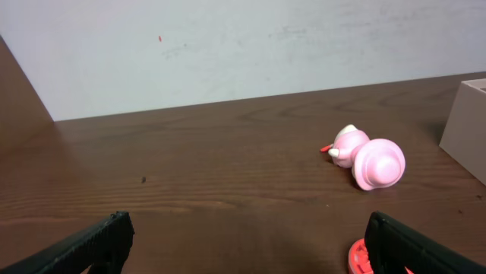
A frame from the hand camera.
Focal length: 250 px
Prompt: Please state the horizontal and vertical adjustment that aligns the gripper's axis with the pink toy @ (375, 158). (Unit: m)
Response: 0.156 metres right and 0.079 metres down

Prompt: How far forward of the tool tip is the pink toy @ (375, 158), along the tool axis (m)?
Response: 0.182 metres

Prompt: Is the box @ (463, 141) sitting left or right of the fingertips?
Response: right

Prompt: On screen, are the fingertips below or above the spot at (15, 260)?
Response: above

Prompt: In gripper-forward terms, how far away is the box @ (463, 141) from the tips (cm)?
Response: 21.6 centimetres

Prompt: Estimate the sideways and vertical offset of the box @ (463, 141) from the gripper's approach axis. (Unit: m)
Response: 0.289 metres right and 0.074 metres down

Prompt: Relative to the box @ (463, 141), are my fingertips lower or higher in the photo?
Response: lower

